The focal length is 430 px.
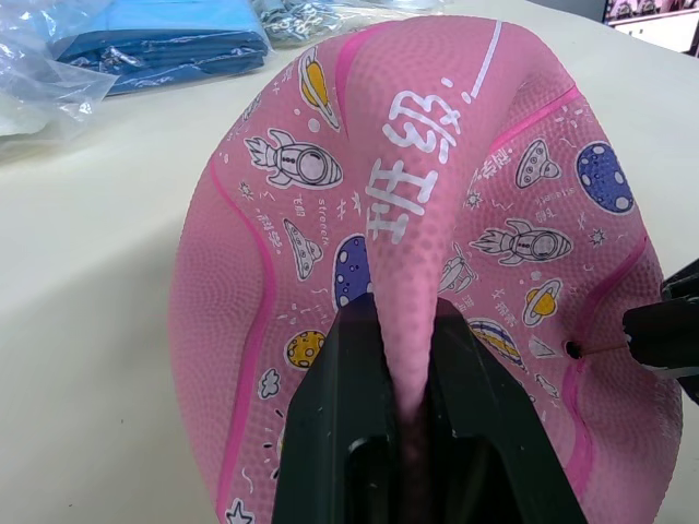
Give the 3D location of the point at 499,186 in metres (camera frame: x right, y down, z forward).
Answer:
(0.045, -0.023, 0.123)

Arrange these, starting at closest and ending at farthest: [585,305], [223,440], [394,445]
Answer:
[394,445] < [223,440] < [585,305]

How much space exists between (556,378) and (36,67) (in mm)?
365

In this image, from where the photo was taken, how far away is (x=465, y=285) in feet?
0.42

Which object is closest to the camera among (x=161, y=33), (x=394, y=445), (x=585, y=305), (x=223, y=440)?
(x=394, y=445)

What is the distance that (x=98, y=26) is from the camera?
1.124 ft

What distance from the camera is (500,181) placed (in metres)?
0.12

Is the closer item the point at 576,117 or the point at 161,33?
the point at 576,117

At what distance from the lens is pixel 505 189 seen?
0.406 feet

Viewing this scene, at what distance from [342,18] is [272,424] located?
49.3cm

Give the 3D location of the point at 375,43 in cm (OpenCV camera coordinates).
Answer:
(0.6, -4.2, 8.1)

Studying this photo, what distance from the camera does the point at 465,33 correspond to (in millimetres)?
86

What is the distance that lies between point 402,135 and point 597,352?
9.8 centimetres

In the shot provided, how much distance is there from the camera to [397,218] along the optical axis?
6.4 cm

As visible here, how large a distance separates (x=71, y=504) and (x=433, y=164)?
0.625ft

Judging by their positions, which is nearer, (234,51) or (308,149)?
(308,149)

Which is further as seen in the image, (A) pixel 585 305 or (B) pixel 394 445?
(A) pixel 585 305

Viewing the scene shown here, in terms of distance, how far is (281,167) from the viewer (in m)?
0.12

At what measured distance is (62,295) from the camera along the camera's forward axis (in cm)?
22.7

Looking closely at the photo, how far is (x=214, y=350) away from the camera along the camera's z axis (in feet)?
0.38

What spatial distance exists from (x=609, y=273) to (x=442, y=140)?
8.9 cm

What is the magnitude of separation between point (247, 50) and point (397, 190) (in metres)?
0.40

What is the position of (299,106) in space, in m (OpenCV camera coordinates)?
(-0.012, -0.040, 0.106)
